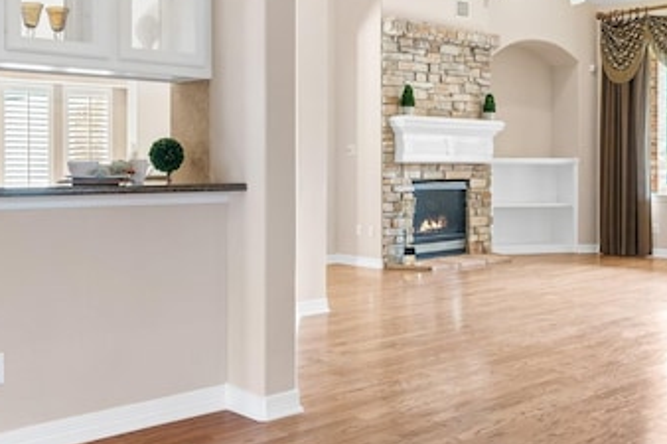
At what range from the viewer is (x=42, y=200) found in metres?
3.22

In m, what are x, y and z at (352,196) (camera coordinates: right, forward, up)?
(0.21, 9.58, 0.31)

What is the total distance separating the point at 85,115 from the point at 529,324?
579cm

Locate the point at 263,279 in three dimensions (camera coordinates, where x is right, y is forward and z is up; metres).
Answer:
(-0.33, 3.78, -0.26)

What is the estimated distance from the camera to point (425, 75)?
9586 mm

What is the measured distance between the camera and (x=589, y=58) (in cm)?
1131

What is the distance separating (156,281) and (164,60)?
3.31 feet

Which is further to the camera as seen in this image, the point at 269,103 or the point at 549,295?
the point at 549,295

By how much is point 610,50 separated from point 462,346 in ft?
22.7

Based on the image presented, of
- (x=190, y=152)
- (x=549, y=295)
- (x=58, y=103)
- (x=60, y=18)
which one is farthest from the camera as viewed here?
(x=58, y=103)

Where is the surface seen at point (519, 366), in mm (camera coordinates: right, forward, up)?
(1080, 4973, -836)

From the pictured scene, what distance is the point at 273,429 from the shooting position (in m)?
3.69

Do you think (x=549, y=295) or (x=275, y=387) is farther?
(x=549, y=295)

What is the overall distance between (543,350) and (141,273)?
2.90m

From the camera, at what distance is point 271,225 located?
379 centimetres

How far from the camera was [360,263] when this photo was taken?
954 centimetres

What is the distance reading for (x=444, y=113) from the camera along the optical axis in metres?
9.89

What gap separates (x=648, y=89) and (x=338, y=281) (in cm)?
514

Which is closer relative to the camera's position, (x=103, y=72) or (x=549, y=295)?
(x=103, y=72)

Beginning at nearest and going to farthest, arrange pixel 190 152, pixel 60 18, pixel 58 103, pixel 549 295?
pixel 60 18 → pixel 190 152 → pixel 549 295 → pixel 58 103

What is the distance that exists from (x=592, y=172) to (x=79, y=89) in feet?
22.4

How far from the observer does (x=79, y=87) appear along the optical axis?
939 cm

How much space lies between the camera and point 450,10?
990 centimetres
